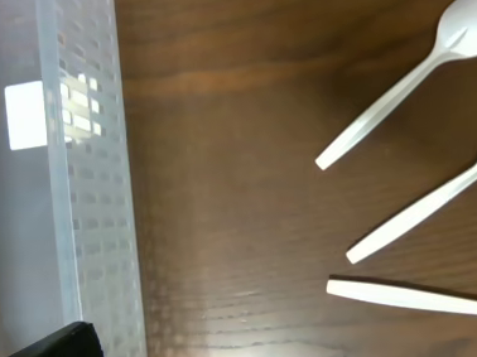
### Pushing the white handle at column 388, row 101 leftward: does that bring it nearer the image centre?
yes

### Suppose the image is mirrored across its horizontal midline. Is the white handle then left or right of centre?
right

